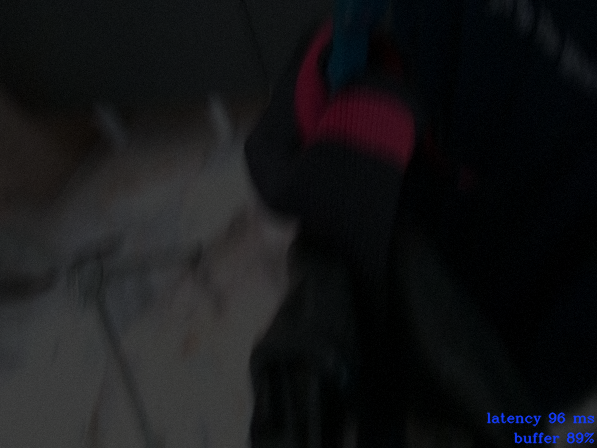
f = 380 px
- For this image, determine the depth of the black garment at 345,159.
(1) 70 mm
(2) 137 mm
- 1
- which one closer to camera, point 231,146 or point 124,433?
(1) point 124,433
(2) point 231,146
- 1
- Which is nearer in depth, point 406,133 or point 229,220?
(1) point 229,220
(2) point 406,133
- 2
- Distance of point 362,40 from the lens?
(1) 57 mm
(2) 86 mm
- 2
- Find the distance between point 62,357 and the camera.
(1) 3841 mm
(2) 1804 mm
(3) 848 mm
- 3
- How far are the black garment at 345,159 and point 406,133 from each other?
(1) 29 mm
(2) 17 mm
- 2
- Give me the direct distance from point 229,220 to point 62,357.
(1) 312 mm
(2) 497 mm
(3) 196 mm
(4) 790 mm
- 2
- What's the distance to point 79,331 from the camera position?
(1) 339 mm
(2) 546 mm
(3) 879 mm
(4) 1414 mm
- 3
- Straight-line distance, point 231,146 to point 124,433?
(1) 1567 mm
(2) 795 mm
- 2
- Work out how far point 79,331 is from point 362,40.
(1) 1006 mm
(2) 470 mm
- 1
